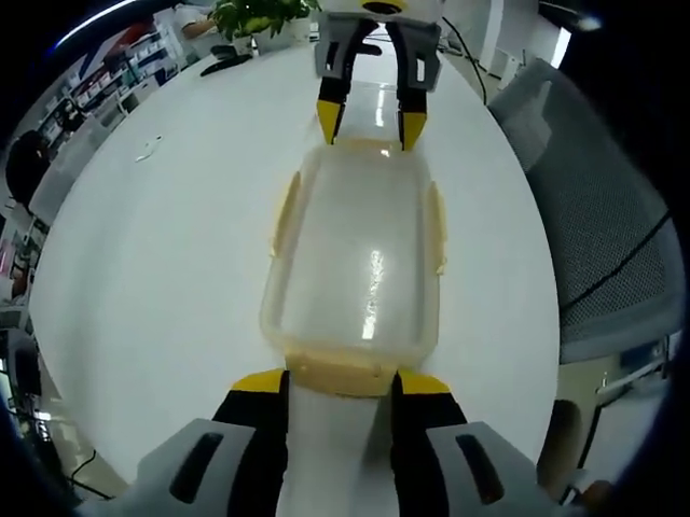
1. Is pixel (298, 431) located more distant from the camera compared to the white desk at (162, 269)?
Nope.
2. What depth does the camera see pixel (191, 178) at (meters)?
Depth: 0.208 m.
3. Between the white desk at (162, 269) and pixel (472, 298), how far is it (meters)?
I get 0.265 m.
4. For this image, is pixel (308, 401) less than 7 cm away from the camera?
Nope.
